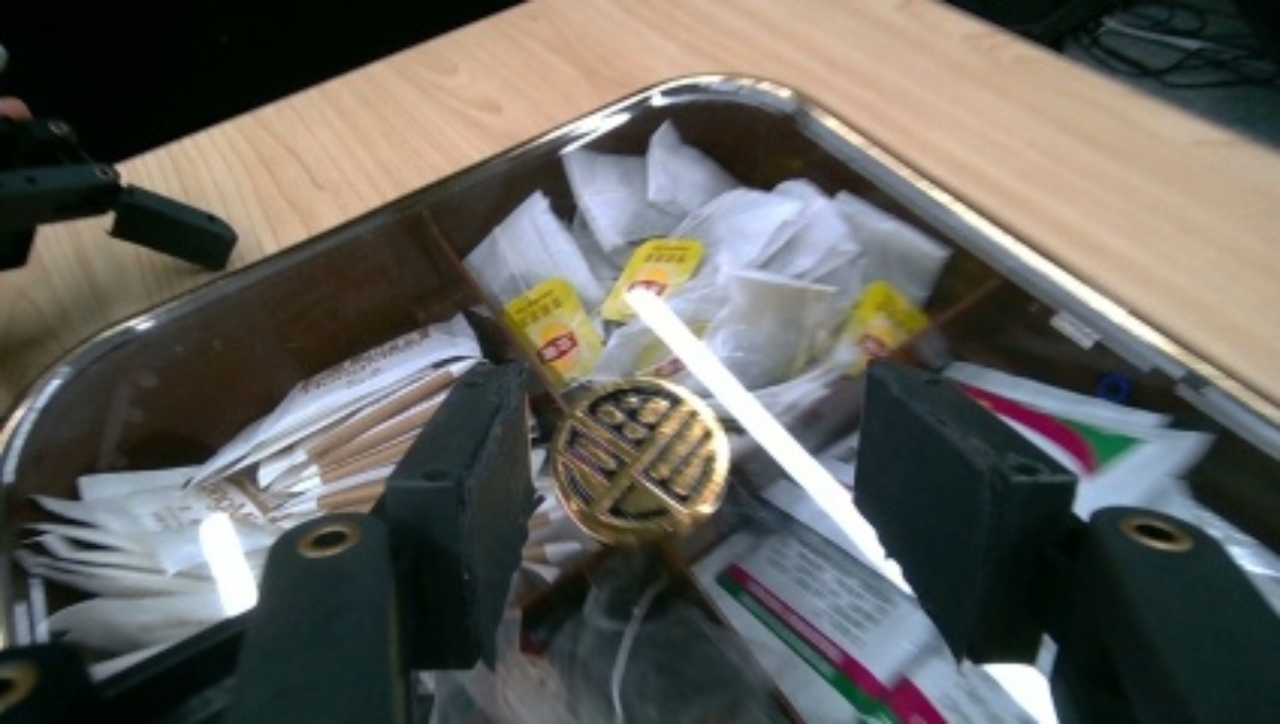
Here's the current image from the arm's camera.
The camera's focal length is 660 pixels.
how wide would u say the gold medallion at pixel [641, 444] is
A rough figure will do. Something like 3 centimetres.
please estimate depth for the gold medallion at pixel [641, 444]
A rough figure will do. The camera is 12 centimetres from the gold medallion at pixel [641, 444].
